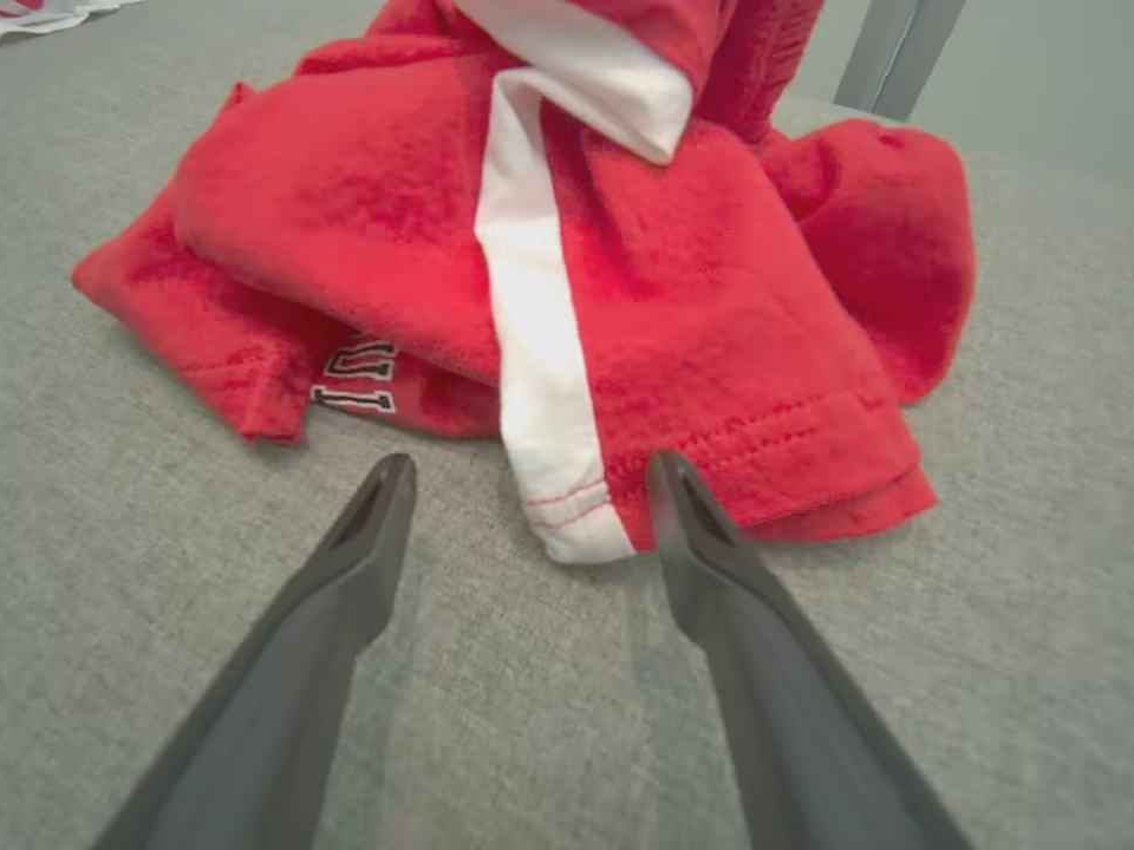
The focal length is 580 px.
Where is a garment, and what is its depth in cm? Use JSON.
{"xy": [415, 213], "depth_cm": 12.4}
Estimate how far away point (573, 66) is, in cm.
11.7
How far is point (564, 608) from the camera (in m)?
0.115
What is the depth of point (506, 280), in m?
0.118
